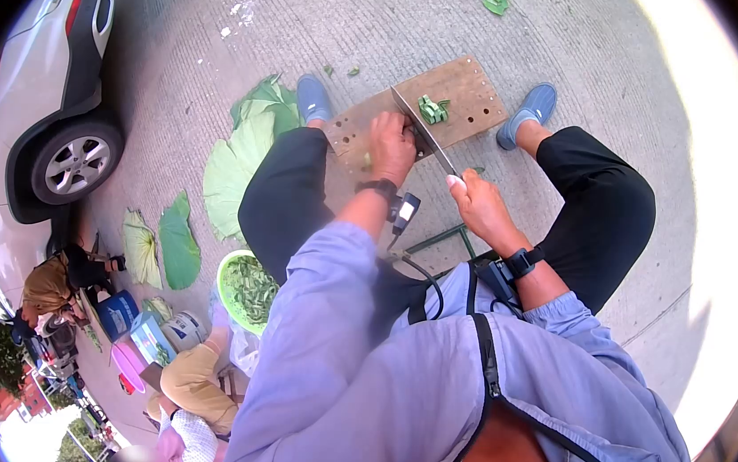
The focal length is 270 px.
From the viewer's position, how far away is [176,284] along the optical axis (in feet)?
3.458

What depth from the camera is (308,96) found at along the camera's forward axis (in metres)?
0.700

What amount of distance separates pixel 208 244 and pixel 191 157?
359 mm

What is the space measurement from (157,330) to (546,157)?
1.391 m

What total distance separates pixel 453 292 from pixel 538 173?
1.692 ft

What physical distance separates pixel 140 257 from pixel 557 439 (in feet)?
5.267

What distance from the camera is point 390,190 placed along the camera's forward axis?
0.429m

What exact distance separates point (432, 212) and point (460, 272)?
37.1 cm

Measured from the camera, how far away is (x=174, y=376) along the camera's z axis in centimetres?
66.6

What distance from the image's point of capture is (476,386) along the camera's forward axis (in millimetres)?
187

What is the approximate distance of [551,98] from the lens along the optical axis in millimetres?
567

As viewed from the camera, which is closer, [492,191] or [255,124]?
[492,191]

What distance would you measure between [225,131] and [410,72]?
0.645 metres

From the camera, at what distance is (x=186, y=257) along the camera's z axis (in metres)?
1.000

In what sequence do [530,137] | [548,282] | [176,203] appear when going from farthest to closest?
[176,203] > [530,137] > [548,282]

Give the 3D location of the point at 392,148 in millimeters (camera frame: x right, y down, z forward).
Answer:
(38, -139, 442)

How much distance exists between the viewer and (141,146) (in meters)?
0.922

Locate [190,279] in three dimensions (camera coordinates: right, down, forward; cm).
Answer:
(-80.8, 20.3, 103.4)

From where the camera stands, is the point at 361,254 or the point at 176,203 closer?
the point at 361,254

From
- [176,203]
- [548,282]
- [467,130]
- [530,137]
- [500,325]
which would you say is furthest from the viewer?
[176,203]

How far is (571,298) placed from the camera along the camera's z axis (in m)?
0.309

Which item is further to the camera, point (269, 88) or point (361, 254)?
point (269, 88)

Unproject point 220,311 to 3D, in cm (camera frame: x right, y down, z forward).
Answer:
(-61.9, 32.3, 98.0)
